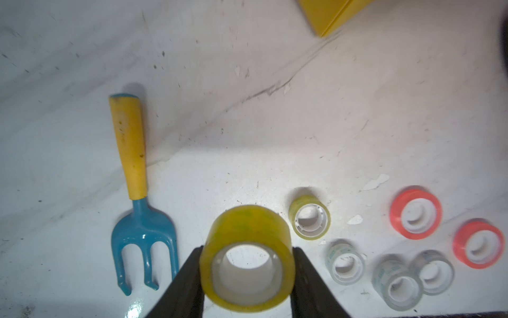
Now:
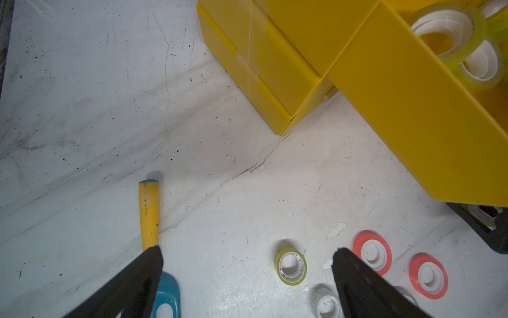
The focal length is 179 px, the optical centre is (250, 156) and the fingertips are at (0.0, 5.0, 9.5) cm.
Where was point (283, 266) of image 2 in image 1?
[300, 217]
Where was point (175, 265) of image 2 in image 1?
[169, 204]
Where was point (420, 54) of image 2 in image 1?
out of view
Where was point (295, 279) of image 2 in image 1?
[313, 234]
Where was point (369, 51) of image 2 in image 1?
out of view
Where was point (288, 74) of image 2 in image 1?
out of view
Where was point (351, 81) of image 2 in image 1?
out of view
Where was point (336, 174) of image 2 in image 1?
[395, 107]
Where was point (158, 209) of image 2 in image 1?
[142, 136]
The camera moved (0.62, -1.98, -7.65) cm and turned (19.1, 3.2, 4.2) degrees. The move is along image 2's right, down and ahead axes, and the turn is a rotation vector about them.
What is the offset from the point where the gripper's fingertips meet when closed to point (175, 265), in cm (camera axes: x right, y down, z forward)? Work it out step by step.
In image 1: (169, 204)
Lens distortion: small
Corrected for the turn = (169, 204) rotated by (-19.1, -3.2, -4.2) degrees = (148, 288)
Shift in x = 148 - 175 = -27 px
Pixels from centre = 148 - 250 = -102 px
Depth = (focal length · move right - pixels from centre · move ahead) / shift = (179 · 0.62 - (-102) · (-7.65)) / (-27) = (110.98 - 780.3) / (-27) = -669.32 / (-27) = 24.8 cm
Right of the camera ≈ -10.3 cm
Down from the camera ≈ 14.2 cm
Offset = (right, down, depth) - fingertips = (-10.3, 14.2, 24.8) - (0.0, 5.0, 9.5) = (-10.3, 9.2, 15.3) cm
Would closing now pinch that exact spot? no
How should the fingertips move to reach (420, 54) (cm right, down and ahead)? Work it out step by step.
In image 1: out of view, so can't triangulate
Depth by eye ≈ 8.7 cm
Right of the camera ≈ 8.3 cm
Down from the camera ≈ -4.7 cm
Offset = (right, down, depth) - fingertips = (8.3, -4.7, 8.7) - (0.0, 5.0, 9.5) = (8.3, -9.7, -0.8) cm
Would closing now pinch that exact spot? no
